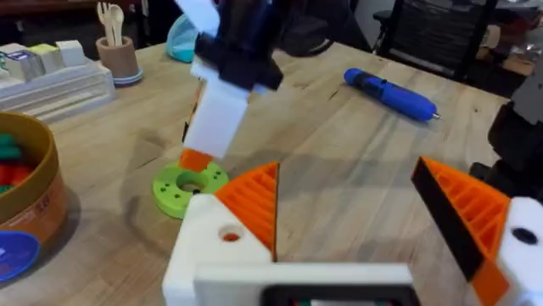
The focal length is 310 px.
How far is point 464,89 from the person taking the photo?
778mm

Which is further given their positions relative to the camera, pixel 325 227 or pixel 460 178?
pixel 325 227

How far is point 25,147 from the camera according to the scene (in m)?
0.306

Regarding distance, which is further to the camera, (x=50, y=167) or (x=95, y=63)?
(x=95, y=63)

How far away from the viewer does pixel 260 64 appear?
0.228 metres

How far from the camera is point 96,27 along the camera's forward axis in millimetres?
2671

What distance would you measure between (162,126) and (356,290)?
0.447 metres

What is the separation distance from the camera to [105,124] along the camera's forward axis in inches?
18.23

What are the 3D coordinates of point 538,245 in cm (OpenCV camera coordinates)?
(9.2, 3.0, 10.6)

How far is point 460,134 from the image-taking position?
0.591 metres

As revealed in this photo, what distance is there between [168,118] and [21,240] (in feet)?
0.922

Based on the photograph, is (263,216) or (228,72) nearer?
(263,216)

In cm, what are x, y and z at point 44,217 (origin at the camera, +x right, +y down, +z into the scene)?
(-19.3, 5.2, 26.5)

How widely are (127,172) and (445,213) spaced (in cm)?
36.1

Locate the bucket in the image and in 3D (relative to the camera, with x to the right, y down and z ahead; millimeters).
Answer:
(34, 212), at (-191, 46, 251)

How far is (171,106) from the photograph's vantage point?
0.527 meters

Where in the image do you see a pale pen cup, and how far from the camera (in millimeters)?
(117, 53), 525 millimeters

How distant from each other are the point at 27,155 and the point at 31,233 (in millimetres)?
94

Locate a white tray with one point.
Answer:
(51, 81)

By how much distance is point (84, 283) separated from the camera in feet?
0.907

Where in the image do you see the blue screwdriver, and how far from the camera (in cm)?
(390, 92), 62.0 cm
